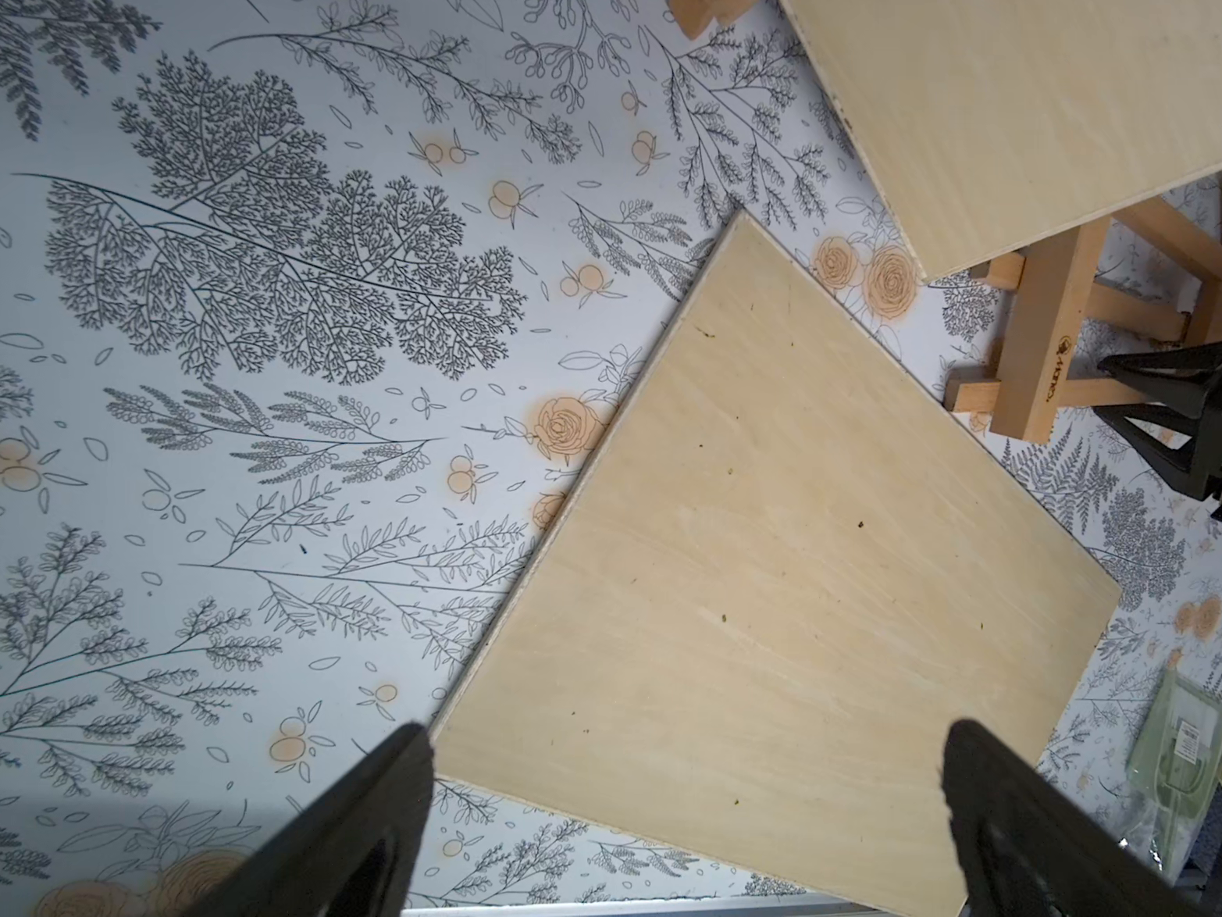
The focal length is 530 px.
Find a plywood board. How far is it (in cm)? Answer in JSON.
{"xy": [802, 583], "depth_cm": 31.5}
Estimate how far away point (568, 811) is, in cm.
28.0
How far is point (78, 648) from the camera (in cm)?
19.9
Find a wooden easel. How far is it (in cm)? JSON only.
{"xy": [1052, 274], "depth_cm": 31.1}
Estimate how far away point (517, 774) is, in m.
0.267
